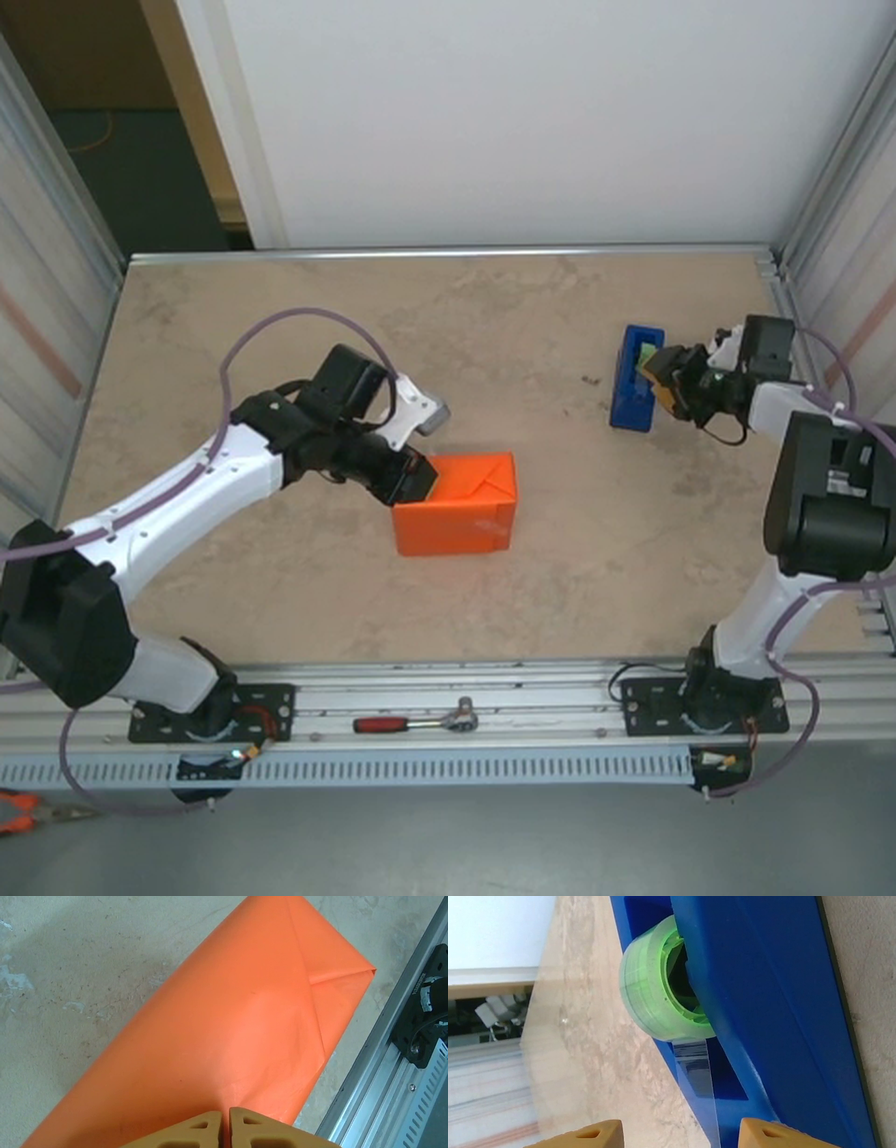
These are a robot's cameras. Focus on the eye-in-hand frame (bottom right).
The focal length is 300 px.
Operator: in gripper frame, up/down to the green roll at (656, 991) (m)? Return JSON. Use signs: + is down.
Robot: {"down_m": -0.039}
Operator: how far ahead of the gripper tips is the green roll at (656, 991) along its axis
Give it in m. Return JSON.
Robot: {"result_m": 0.021}
